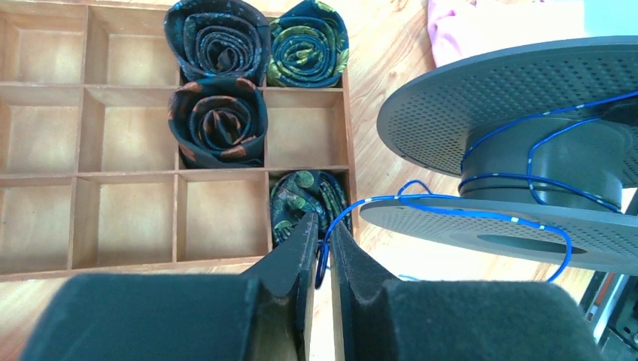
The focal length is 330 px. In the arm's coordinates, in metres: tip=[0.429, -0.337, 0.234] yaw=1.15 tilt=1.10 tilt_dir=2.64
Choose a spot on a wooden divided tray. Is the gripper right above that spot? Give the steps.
Wooden divided tray: at (109, 210)
Where the gripper would land: (294, 243)
Offset right in the image ≈ -0.190 m
Offset up in the image ≈ 0.027 m
Image right, in the arm's axes = (cos(yaw), sin(yaw)) = (cos(1.15), sin(1.15)) = (0.408, 0.913)
Image up, in the arm's axes = (-sin(yaw), cos(yaw)) = (-0.913, 0.408)
Move = offset right · image right + offset up · image up = -0.190 · (0.408, 0.913) + 0.027 · (-0.913, 0.408) = (-0.102, -0.162) m
Target = tip + move = (0.429, -0.337) + (-0.102, -0.162) = (0.327, -0.499) m
Distance to move = √((-0.102)² + (-0.162)²) = 0.191 m
Lined up (within 0.02 m)? 0.191 ≥ 0.02, so no
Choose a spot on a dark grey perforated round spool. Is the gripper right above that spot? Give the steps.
Dark grey perforated round spool: at (512, 83)
Where the gripper would land: (294, 243)
Offset right in the image ≈ 0.078 m
Offset up in the image ≈ 0.061 m
Image right, in the arm's axes = (cos(yaw), sin(yaw)) = (cos(1.15), sin(1.15)) = (0.408, 0.913)
Image up, in the arm's axes = (-sin(yaw), cos(yaw)) = (-0.913, 0.408)
Move = offset right · image right + offset up · image up = 0.078 · (0.408, 0.913) + 0.061 · (-0.913, 0.408) = (-0.024, 0.096) m
Target = tip + move = (0.429, -0.337) + (-0.024, 0.096) = (0.405, -0.241) m
Distance to move = √((-0.024)² + 0.096²) = 0.099 m
Lined up (within 0.02 m)? 0.099 ≥ 0.02, so no
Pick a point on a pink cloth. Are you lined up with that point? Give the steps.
Pink cloth: at (486, 26)
Where the gripper would land: (294, 243)
Offset right in the image ≈ 0.235 m
Offset up in the image ≈ 0.280 m
Image right, in the arm's axes = (cos(yaw), sin(yaw)) = (cos(1.15), sin(1.15)) = (0.408, 0.913)
Image up, in the arm's axes = (-sin(yaw), cos(yaw)) = (-0.913, 0.408)
Move = offset right · image right + offset up · image up = 0.235 · (0.408, 0.913) + 0.280 · (-0.913, 0.408) = (-0.160, 0.329) m
Target = tip + move = (0.429, -0.337) + (-0.160, 0.329) = (0.269, -0.008) m
Distance to move = √((-0.160)² + 0.329²) = 0.366 m
Lined up (within 0.02 m)? 0.366 ≥ 0.02, so no
